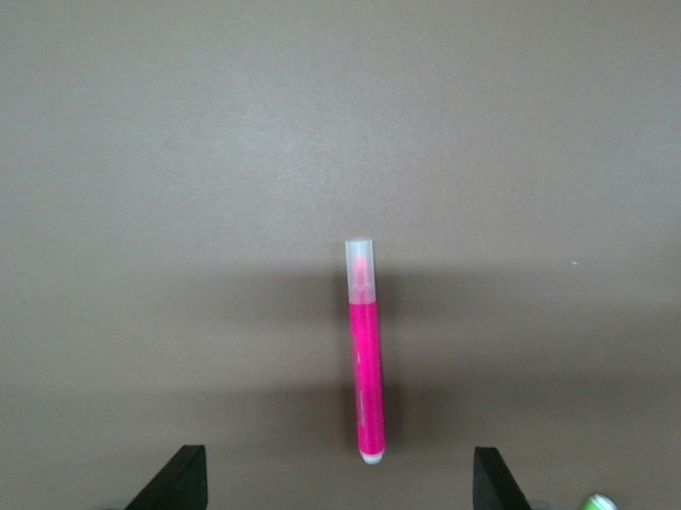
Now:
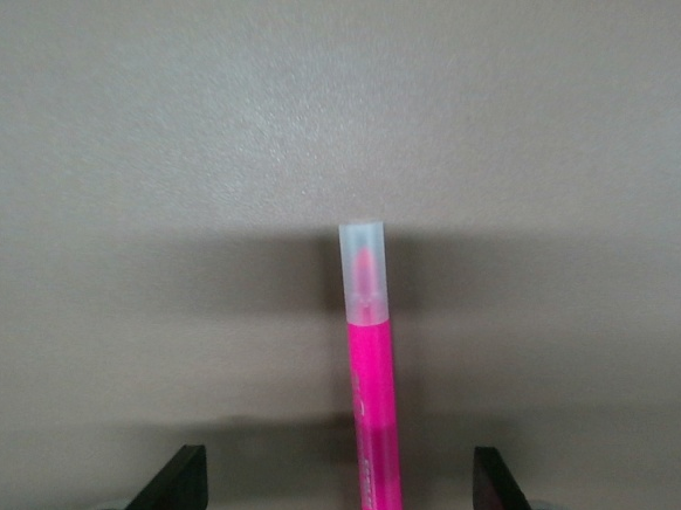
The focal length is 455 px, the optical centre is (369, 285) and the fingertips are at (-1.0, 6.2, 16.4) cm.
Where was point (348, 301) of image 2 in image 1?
[350, 290]
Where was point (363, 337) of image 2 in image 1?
[359, 311]
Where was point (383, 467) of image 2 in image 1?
[371, 398]
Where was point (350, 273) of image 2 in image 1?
[351, 271]
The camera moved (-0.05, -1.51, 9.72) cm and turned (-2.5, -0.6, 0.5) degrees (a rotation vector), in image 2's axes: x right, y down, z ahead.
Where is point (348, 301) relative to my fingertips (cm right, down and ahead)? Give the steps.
Same point in image 1: (350, 290)
Lens distortion: small
Without the rotation = (350, 290) rotated by (2.5, 0.6, -0.5) degrees = (355, 270)
Disparity in y = 270 - 301 = -31 px
Pixels from centre = 270 - 285 = -15 px
Depth = (focal length * move down - pixels from centre * move ahead) / disparity = (455 * (-1.51) - (-15) * 9.72) / (-31) = (-687.05 - (-145.8)) / (-31) = -541.25 / (-31) = 17.5 cm
Right of the camera = (x - centre x) * depth / focal length = (348 - 369) * 17.5 / 455 = -0.8 cm
Down from the camera = (y - centre y) * depth / focal length = (301 - 285) * 17.5 / 455 = 0.6 cm
From the fingertips = (right, down, depth) - fingertips = (-0.8, 0.6, 17.5) - (-1.0, 6.2, 16.4) = (0.2, -5.6, 1.1) cm
Between the fingers? no
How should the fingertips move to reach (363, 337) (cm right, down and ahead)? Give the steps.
Same point in image 1: (359, 311)
Lens distortion: small
Without the rotation = (359, 311) rotated by (2.5, 0.6, -0.5) degrees = (364, 291)
Disparity in y = 291 - 337 = -46 px
Pixels from centre = 291 - 285 = 6 px
Depth = (focal length * move down - pixels from centre * move ahead) / disparity = (455 * (-1.51) - 6 * 9.72) / (-46) = (-687.05 - 58.32) / (-46) = -745.37 / (-46) = 16.2 cm
Right of the camera = (x - centre x) * depth / focal length = (363 - 369) * 16.2 / 455 = -0.2 cm
Down from the camera = (y - centre y) * depth / focal length = (337 - 285) * 16.2 / 455 = 1.9 cm
From the fingertips = (right, down, depth) - fingertips = (-0.2, 1.9, 16.2) - (-1.0, 6.2, 16.4) = (0.8, -4.3, -0.2) cm
Between the fingers? no
